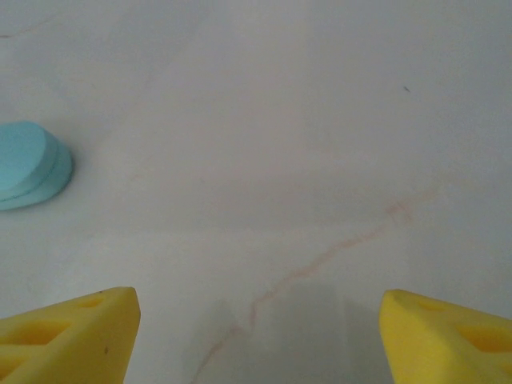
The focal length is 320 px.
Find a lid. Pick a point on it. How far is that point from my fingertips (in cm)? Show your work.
Where the fingertips would meet: pixel (258, 304), depth ≈ 9.4 cm
Lid: pixel (29, 148), depth ≈ 15.0 cm
Ahead = object depth - fingertip depth = 15.0 - 9.4 = 5.6 cm
Right of the fingertips ≈ -11.0 cm
Down from the fingertips ≈ -5.5 cm
Distance = sqrt(ahead^2 + right^2 + down^2) = sqrt(5.6^2 + (-11.0)^2 + (-5.5)^2) = 13.5 cm
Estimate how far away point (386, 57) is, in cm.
17.0
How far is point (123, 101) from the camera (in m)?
0.185
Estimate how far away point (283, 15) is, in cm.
19.1
